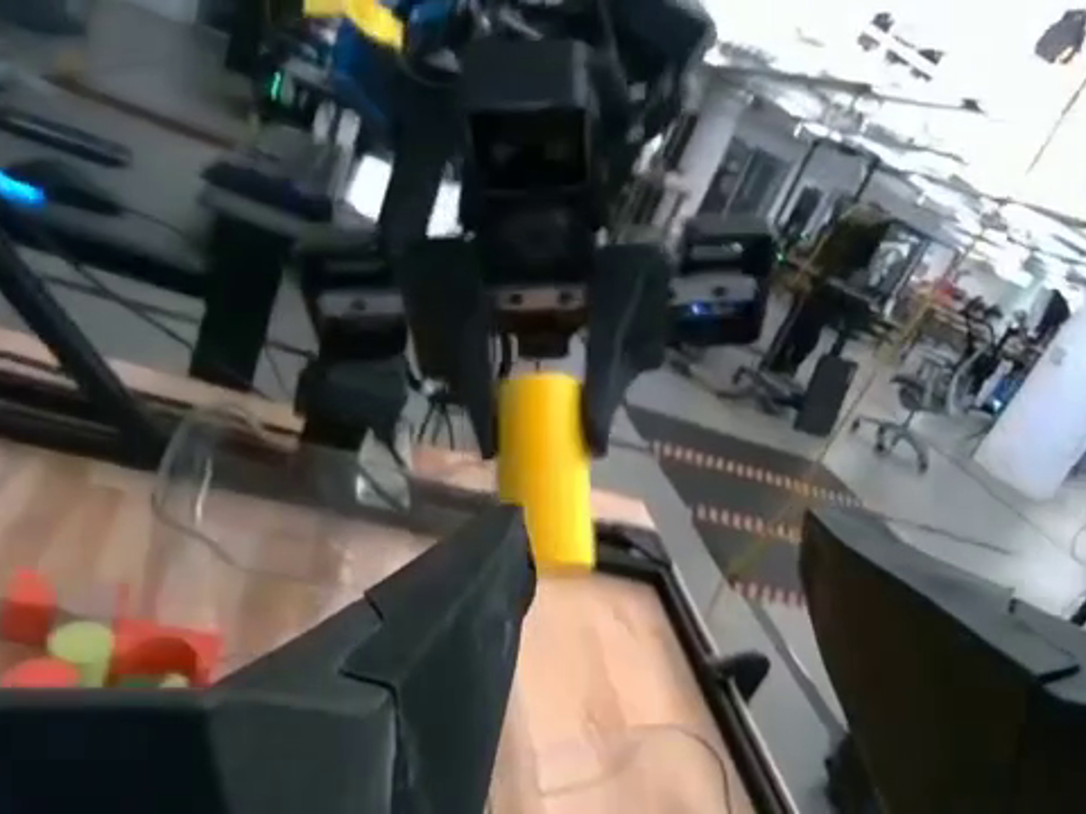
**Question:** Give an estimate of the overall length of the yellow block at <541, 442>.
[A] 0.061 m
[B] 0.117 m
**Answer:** A

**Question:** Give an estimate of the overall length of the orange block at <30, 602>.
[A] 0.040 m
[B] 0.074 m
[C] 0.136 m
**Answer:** A

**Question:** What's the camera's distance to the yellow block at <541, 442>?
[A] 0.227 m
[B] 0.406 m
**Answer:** A

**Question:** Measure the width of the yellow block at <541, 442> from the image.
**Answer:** 0.028 m.

